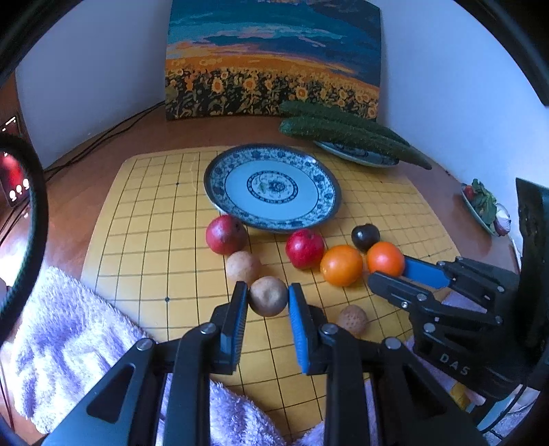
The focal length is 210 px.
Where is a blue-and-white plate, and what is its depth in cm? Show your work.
Position in the image: (273, 188)
Endpoints: (205, 171), (340, 204)
Apparent size = sqrt((340 - 205)**2 + (204 - 171)**2) = 139 px
Actual size ~ 14.6 cm
Distance from the camera = focal length * actual size / apparent size = 210 * 14.6 / 139 = 22.1 cm
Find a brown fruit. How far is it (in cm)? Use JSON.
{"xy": [267, 291], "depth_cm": 10.9}
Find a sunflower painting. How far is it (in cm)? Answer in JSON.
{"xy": [237, 56], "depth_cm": 29.0}
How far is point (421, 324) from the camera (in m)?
0.084
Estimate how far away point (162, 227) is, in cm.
17.9
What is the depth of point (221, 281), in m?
0.156
